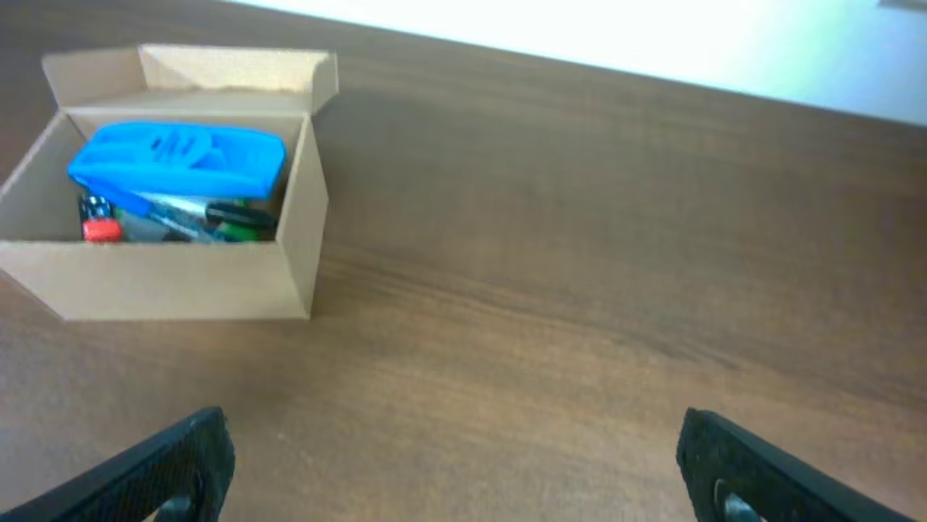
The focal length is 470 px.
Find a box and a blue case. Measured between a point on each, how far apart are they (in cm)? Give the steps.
Box: at (178, 292), depth ~ 33.9 cm
Blue case: at (142, 157), depth ~ 33.8 cm
Offset in the image plane ~ 10.1 cm
Depth offset = 33.9 - 33.8 = 0.1 cm
Straight-line distance = sqrt(offset in the image plane**2 + depth offset**2) = sqrt(10.1**2 + 0.1**2) = 10.1 cm
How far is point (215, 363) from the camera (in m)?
0.356
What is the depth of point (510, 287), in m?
0.415
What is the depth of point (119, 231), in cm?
31.1
